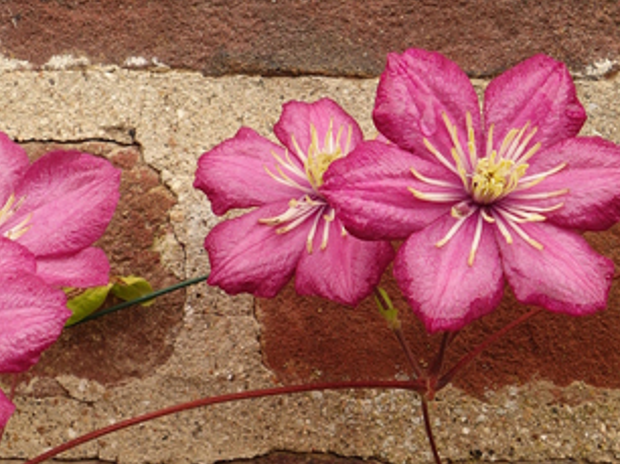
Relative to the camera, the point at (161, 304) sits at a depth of forty-eight centimetres.
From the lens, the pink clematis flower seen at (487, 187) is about forty-three centimetres away.
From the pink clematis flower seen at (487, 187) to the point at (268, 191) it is five centimetres.
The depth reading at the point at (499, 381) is forty-eight centimetres.
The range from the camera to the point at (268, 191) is forty-four centimetres.
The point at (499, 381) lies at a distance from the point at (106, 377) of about ten centimetres.
